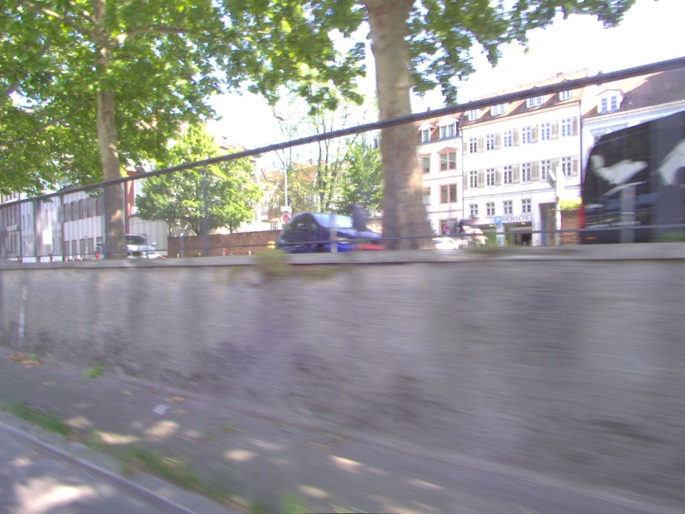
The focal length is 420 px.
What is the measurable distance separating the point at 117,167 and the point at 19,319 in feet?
21.1

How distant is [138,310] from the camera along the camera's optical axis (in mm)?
4914

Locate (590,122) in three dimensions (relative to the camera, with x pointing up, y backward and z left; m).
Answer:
(0.79, -2.57, -1.52)

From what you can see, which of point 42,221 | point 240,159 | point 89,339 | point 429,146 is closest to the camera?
point 429,146

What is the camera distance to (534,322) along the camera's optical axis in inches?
102

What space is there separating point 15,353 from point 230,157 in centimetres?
522

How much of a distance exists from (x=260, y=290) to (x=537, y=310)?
7.77 ft

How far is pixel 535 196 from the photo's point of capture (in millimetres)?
40006

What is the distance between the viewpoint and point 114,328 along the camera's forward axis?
520 cm

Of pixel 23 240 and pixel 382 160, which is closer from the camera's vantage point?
pixel 382 160

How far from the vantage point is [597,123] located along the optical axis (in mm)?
2549

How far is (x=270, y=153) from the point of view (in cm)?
401

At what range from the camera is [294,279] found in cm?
365

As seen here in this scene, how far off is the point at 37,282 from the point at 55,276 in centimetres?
55

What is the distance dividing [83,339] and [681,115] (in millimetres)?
6474

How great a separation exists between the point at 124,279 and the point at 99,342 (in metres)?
0.92

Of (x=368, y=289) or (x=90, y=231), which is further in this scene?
(x=90, y=231)

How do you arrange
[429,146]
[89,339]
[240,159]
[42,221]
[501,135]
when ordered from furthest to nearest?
[42,221]
[89,339]
[240,159]
[429,146]
[501,135]

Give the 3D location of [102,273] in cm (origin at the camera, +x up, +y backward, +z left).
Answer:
(-21, -538, 305)

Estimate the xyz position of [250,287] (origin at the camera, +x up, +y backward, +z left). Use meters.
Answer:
(-0.27, -3.96, 0.87)

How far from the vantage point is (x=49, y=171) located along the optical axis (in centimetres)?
2801

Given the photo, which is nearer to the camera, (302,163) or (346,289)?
(346,289)

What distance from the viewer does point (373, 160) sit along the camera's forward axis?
3.48 m
